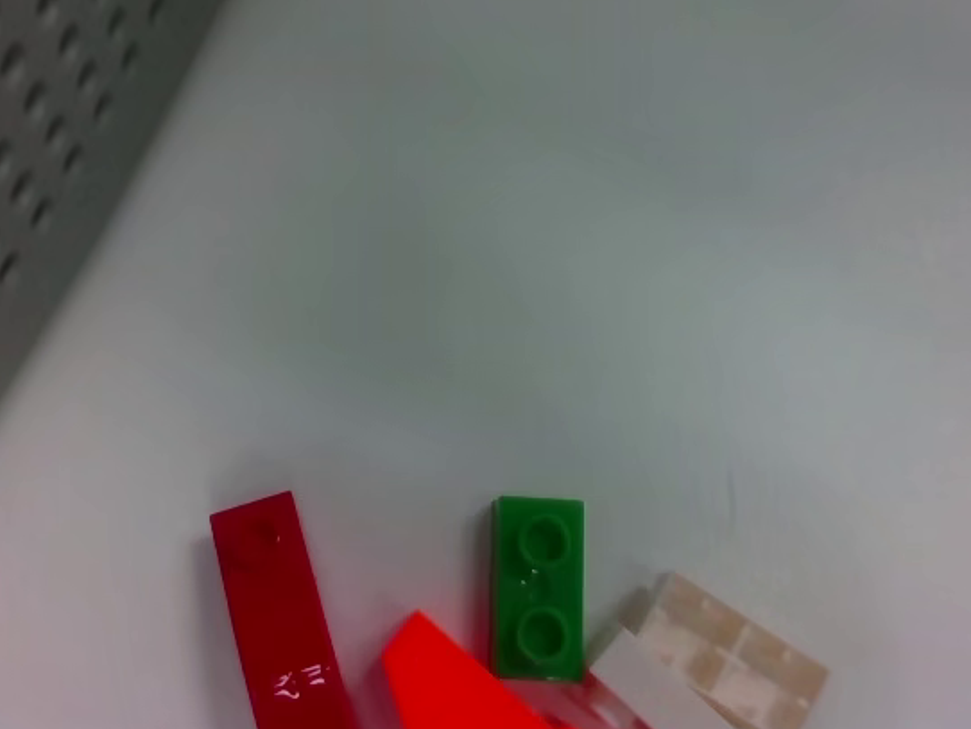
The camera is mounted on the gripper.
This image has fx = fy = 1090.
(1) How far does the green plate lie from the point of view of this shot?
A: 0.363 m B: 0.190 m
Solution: B
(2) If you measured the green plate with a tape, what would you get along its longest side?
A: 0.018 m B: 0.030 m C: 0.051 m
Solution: B
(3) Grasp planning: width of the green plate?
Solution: 0.016 m
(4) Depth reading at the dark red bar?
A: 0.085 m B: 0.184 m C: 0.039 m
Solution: B
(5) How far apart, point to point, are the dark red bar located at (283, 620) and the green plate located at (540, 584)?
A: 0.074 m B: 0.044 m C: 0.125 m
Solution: B
